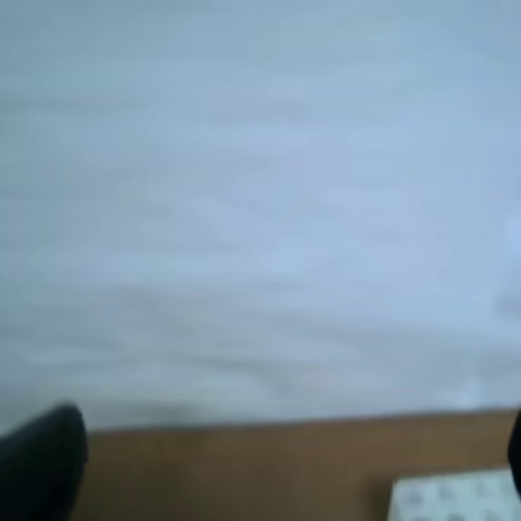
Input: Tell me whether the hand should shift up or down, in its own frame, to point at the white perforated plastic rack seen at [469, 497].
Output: down
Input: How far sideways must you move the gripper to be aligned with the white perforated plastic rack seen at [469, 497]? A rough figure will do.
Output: right by 14 cm
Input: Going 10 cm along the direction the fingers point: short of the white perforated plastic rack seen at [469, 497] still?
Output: yes
